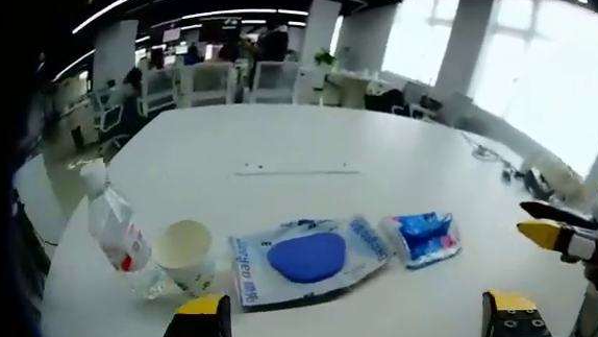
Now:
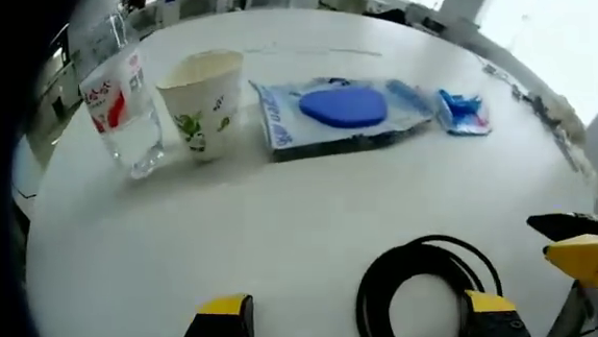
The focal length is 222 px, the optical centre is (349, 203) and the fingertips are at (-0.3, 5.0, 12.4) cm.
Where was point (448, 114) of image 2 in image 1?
[406, 251]
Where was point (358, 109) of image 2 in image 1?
[317, 261]
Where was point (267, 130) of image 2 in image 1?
[238, 288]
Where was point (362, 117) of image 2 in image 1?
[319, 271]
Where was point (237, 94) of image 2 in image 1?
[211, 267]
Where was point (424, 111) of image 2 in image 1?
[380, 255]
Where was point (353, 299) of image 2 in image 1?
out of view
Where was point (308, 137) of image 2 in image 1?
[272, 294]
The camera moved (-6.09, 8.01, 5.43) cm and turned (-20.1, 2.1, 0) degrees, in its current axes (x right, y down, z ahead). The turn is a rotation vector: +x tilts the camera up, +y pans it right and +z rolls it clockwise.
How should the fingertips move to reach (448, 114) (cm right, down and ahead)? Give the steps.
Same point in image 1: (406, 251)
Lens distortion: too large to triangulate
Depth: about 26.6 cm
Right of the camera: about 13.6 cm
Down from the camera: about -12.3 cm
Offset = (right, down, depth) - fingertips = (13.6, -12.3, 26.6) - (-0.3, 5.0, 12.4) = (13.9, -17.3, 14.2) cm
Between the fingers? no
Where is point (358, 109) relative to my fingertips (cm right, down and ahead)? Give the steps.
Same point in image 1: (317, 261)
Lens distortion: too large to triangulate
Depth: about 23.0 cm
Right of the camera: about 1.0 cm
Down from the camera: about -10.4 cm
Offset = (right, down, depth) - fingertips = (1.0, -10.4, 23.0) - (-0.3, 5.0, 12.4) = (1.3, -15.4, 10.6) cm
Between the fingers? no
